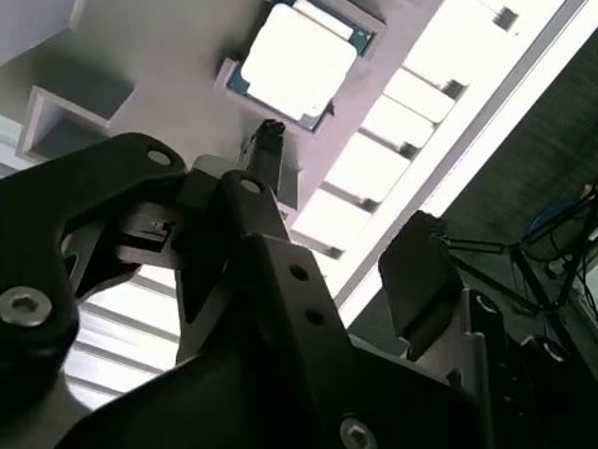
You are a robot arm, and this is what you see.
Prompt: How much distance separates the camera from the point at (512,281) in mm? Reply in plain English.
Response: In this image, the depth of the point at (512,281) is roughly 1297 mm.

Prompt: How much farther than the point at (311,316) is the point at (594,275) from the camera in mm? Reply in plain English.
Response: In this image, the point at (594,275) is behind the point at (311,316) by roughly 1137 mm.

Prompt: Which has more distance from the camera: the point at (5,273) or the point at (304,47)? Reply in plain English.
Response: As for the point at (304,47) and the point at (5,273), the farther away is the point at (304,47).

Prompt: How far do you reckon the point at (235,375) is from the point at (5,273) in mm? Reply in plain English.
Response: distance from the point at (235,375) to the point at (5,273) is roughly 34 mm

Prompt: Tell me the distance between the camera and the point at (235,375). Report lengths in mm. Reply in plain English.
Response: In camera coordinates, the point at (235,375) has a depth of 72 mm.

